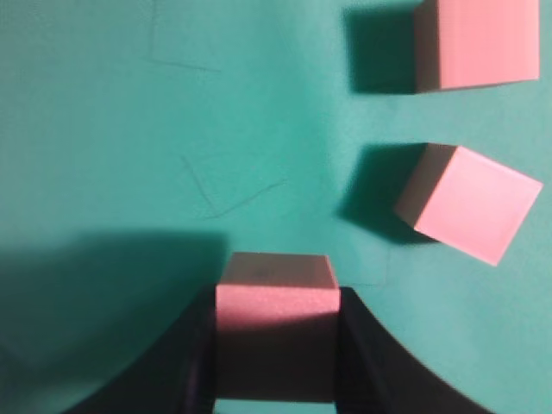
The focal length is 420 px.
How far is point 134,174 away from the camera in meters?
0.17

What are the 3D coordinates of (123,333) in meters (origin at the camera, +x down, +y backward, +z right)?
(0.060, -0.181, -0.066)

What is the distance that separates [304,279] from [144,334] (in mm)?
104

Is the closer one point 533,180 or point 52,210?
point 533,180

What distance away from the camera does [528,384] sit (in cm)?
18.0

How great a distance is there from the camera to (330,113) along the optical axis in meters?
0.16

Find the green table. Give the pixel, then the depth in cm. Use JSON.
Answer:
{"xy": [104, 129], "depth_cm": 16.7}

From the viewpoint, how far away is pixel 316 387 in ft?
0.34

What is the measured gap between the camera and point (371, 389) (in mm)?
77

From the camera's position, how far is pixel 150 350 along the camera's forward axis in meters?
0.08

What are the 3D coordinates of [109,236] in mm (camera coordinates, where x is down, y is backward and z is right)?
(19, -174, -69)

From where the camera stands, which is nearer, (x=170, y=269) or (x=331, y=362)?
(x=331, y=362)

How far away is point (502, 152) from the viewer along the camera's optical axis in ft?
0.53

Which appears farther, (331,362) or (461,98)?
(461,98)

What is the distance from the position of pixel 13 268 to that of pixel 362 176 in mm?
149

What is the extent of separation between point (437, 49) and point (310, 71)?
0.154 feet

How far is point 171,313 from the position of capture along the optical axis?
0.586ft

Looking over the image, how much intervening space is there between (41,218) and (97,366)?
68 mm
